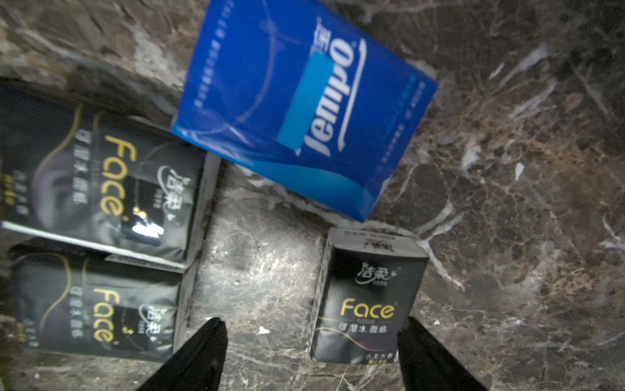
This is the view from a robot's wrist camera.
Distance from the jaw tips to the blue pack seen at 304,101 along the approach axis?
0.5 inches
Is the robot's tool lined up with the blue pack seen at 304,101, allowing 2 inches of error?
no
